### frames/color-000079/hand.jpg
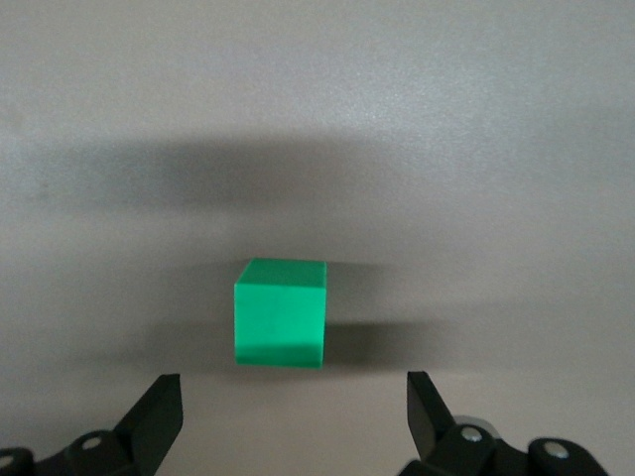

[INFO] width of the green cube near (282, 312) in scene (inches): 1.4
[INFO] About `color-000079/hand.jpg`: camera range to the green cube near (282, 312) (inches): 5.9
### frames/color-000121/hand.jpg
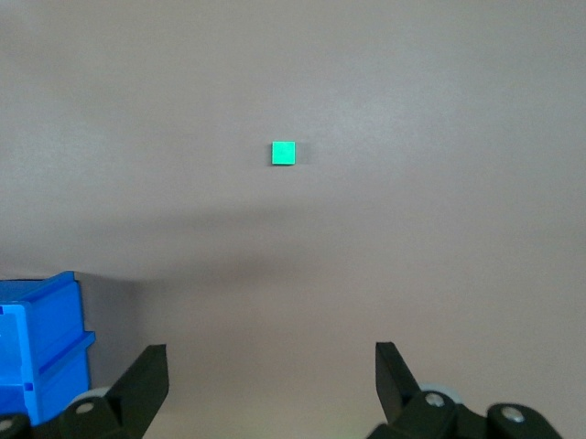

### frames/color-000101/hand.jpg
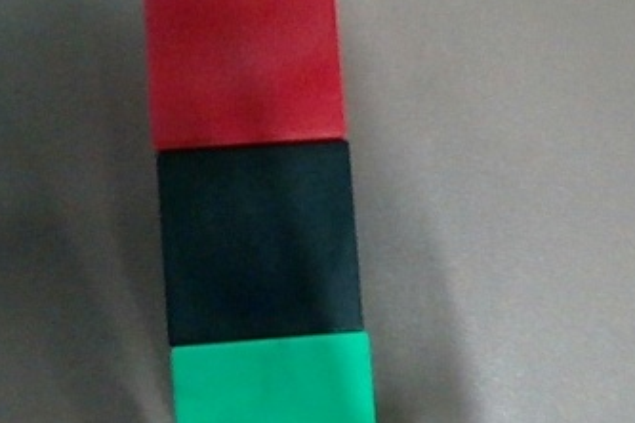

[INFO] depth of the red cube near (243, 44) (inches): 4.9
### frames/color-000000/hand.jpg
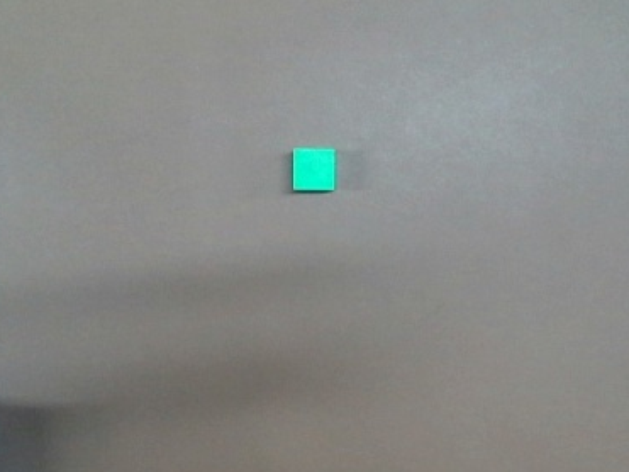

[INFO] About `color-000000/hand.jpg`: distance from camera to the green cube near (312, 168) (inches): 22.2
